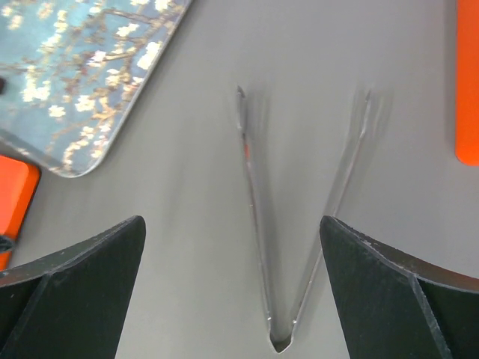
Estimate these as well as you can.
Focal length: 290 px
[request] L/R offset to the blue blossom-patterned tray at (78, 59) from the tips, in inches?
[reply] left: 8.5 in
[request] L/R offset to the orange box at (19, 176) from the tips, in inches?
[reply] left: 11.2 in
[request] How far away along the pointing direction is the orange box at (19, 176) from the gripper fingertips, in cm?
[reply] 17.1 cm
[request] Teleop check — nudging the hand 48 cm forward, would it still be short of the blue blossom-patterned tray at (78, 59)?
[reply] no
